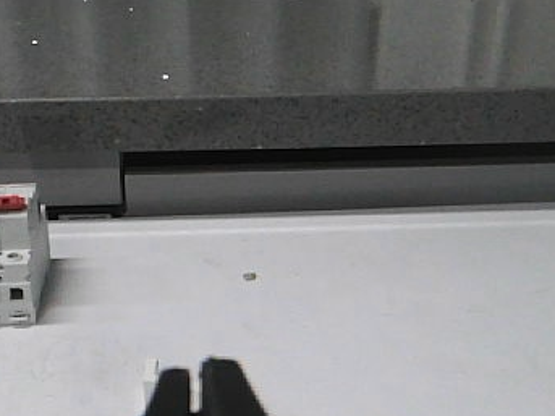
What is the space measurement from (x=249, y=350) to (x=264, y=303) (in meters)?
0.050

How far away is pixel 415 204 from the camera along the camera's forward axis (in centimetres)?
61.6

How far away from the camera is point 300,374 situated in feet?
1.395

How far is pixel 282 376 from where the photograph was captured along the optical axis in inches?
16.65

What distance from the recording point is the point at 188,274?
0.513 m

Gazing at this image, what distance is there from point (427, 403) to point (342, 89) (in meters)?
0.233

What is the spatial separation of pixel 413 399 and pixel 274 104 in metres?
0.223

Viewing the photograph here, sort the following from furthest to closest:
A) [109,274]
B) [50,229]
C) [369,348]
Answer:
[50,229], [109,274], [369,348]

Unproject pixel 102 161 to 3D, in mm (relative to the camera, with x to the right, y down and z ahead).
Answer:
(-125, -34, 559)

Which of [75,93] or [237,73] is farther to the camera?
[237,73]

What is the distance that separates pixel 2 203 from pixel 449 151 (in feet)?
1.096

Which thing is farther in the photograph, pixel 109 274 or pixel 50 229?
pixel 50 229

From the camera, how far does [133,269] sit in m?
0.516

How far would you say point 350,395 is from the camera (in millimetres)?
412

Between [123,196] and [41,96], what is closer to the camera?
[41,96]

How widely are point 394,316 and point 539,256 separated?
0.426 ft

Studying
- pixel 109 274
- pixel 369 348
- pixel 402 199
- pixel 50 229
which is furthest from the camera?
pixel 402 199

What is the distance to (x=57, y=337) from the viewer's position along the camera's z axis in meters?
0.444

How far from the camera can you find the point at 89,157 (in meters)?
0.556

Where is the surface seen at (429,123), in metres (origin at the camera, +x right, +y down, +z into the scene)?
(0.104, -0.058, 0.565)

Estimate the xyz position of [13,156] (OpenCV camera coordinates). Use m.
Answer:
(-0.185, -0.037, 0.546)

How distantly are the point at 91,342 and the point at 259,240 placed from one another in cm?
15.8

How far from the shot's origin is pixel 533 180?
61.9 centimetres
